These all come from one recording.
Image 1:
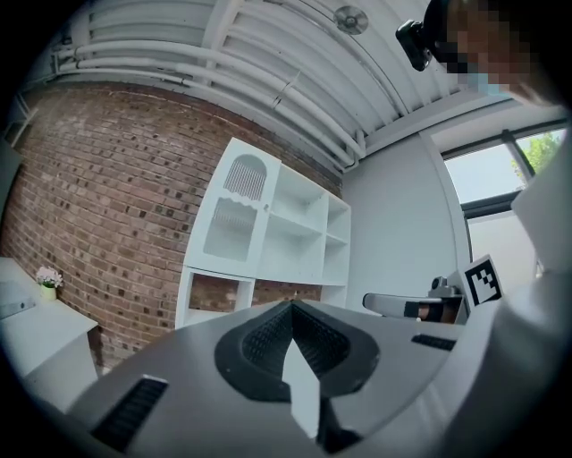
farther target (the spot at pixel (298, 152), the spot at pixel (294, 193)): the spot at pixel (298, 152)
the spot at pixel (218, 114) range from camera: 84.7 centimetres
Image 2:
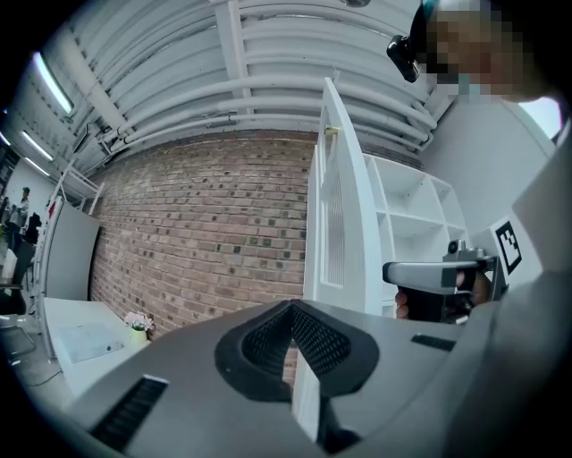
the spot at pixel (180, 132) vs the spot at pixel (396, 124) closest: the spot at pixel (396, 124)
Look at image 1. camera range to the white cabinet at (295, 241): 97.5 centimetres
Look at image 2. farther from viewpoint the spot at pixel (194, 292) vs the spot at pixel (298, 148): the spot at pixel (298, 148)
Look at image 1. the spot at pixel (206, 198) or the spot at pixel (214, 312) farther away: the spot at pixel (214, 312)
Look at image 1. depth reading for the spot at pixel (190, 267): 42.8 centimetres
